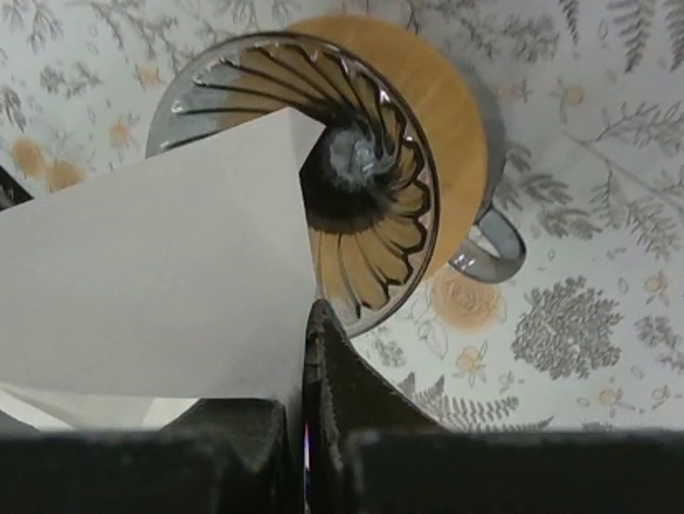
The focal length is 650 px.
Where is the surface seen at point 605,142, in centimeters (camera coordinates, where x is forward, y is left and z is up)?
(33.2, -13.4, 5.8)

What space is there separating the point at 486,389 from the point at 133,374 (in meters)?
0.310

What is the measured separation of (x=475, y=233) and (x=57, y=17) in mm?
309

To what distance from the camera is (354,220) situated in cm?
27.5

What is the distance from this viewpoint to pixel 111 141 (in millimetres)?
435

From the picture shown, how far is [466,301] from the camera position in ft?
1.264

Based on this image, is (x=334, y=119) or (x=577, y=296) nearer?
(x=334, y=119)

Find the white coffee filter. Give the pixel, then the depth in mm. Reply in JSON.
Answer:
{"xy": [118, 275], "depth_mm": 130}

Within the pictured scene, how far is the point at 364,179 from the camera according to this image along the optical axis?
11.00 inches

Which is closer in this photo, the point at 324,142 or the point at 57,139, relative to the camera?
the point at 324,142

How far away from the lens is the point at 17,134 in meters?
0.463

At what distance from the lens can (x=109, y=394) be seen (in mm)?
122

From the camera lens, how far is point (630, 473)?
34 millimetres

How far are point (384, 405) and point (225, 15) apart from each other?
0.342m

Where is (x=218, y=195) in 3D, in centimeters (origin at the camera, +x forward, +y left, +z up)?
(14.2, 2.7, 1.4)

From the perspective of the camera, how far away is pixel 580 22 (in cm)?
31.8

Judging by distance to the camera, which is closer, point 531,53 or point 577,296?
point 531,53

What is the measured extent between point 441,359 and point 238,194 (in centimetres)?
28.4
